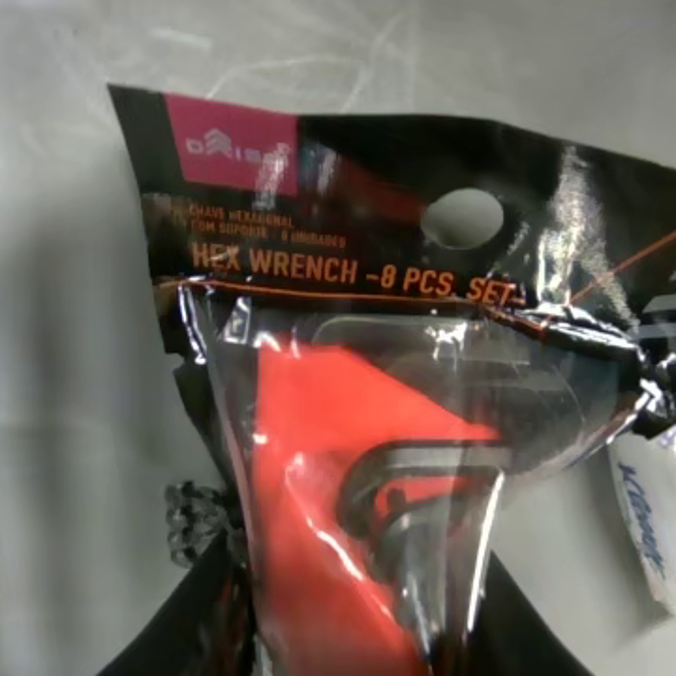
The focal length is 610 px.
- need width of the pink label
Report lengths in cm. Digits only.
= 1.1
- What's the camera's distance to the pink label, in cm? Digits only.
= 8.4
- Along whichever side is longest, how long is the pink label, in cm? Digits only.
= 1.7
